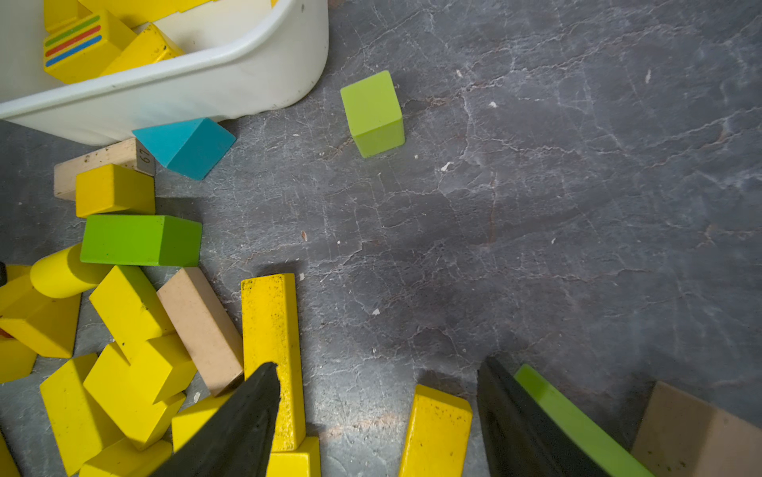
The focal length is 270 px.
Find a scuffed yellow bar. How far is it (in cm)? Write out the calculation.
Location: (437, 433)
Edge pixels: (407, 430), (467, 442)
Size in pixels = √((467 - 407)² + (442 - 430)²) = 61 px
True size ≈ 3.1 cm
Distance from the camera = focal length · true size / size in pixels = 270 · 3.1 / 61 = 13.7 cm
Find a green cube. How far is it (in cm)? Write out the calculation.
Location: (373, 113)
Edge pixels: (348, 122), (400, 106)
Size in pixels = √((400 - 348)² + (122 - 106)²) = 54 px
True size ≈ 3.0 cm
Distance from the camera = focal length · true size / size in pixels = 270 · 3.0 / 54 = 15.0 cm
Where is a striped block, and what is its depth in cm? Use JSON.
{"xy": [82, 45], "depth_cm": 19.6}
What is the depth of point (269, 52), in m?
0.139
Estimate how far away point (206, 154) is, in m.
0.185
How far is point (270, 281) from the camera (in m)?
0.163
